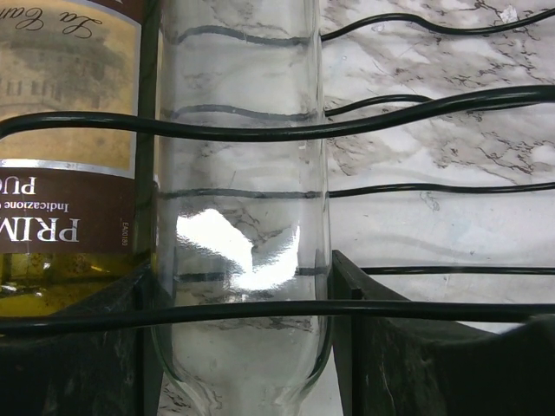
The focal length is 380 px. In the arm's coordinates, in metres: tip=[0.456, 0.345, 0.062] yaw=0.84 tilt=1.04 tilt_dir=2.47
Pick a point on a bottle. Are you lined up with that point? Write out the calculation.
Bottle: at (50, 229)
Where the gripper would land, going straight down: (252, 258)
Gap right in the picture: about -0.057 m
Gap up in the picture: about 0.007 m
Picture right, in the arm's axes = (cos(yaw), sin(yaw)) = (cos(0.84), sin(0.84)) = (0.667, 0.745)
Picture up, in the arm's axes = (-sin(yaw), cos(yaw)) = (-0.745, 0.667)
Move = gap right * picture right + gap up * picture up = -0.057 * (0.667, 0.745) + 0.007 * (-0.745, 0.667) = (-0.043, -0.038) m
Goal = tip + move = (0.456, 0.345) + (-0.043, -0.038) = (0.413, 0.307) m
Length of the move = sqrt((-0.043)^2 + (-0.038)^2) = 0.057 m
Lined up (within 0.02 m)? 0.057 >= 0.02, so no
